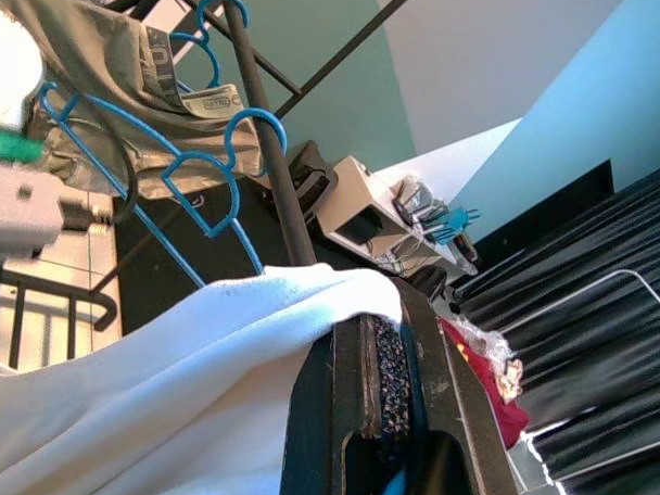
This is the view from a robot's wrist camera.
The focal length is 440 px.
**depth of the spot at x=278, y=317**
About 0.084 meters.

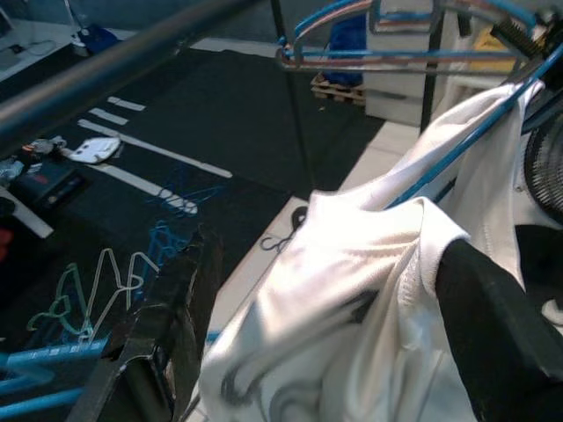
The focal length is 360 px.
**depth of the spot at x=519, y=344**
About 0.065 meters.

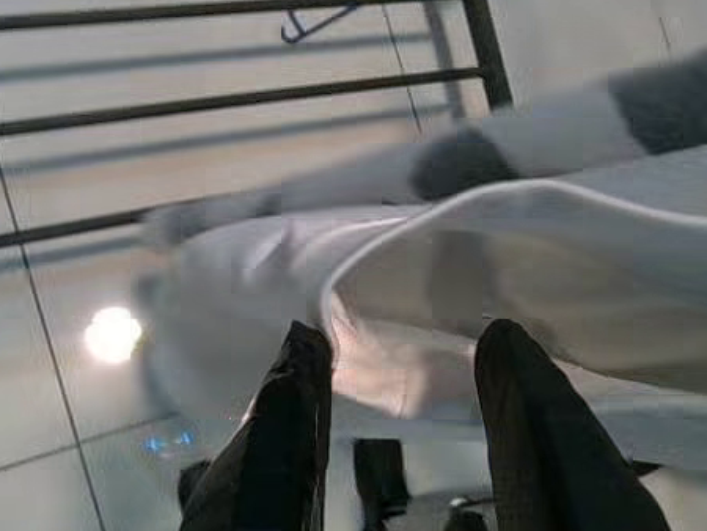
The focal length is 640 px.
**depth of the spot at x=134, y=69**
About 0.786 meters.

